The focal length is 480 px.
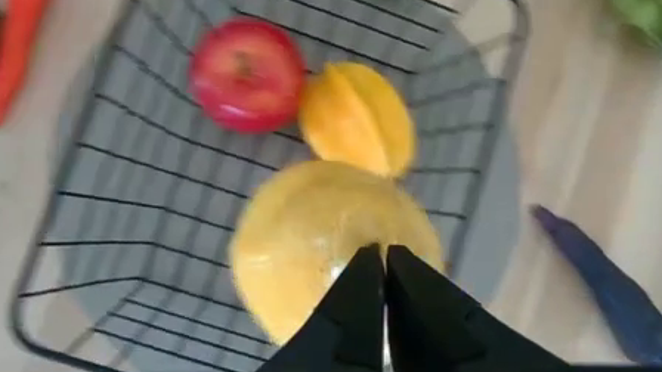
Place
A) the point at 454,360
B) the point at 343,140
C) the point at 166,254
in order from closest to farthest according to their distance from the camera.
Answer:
the point at 454,360 → the point at 343,140 → the point at 166,254

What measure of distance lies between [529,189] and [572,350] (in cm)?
14.4

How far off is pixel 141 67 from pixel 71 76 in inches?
2.17

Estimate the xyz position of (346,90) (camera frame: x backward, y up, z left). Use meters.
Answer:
(-0.333, 0.067, -0.011)

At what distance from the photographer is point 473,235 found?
404 mm

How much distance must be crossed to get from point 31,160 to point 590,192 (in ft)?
1.530

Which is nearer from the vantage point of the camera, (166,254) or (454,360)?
(454,360)

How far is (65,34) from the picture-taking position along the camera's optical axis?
0.375 metres

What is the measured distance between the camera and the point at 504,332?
6.7 centimetres

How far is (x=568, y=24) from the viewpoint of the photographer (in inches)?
16.64

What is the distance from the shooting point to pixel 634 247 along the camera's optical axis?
0.419 m

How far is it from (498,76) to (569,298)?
20.3cm

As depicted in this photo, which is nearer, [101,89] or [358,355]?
[358,355]

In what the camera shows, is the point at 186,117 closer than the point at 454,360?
No

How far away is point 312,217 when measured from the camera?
136 mm

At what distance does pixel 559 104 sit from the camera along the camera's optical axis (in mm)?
418

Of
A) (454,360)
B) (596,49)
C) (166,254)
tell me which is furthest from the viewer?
(596,49)

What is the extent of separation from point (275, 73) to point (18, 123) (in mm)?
215

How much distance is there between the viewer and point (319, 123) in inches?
13.60

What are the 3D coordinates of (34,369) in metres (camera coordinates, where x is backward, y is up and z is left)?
(-0.360, -0.142, 0.228)

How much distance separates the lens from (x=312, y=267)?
13.3 cm

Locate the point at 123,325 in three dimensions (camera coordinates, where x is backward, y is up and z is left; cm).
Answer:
(-36.8, -10.9, 16.2)

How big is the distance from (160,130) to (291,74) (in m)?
0.125
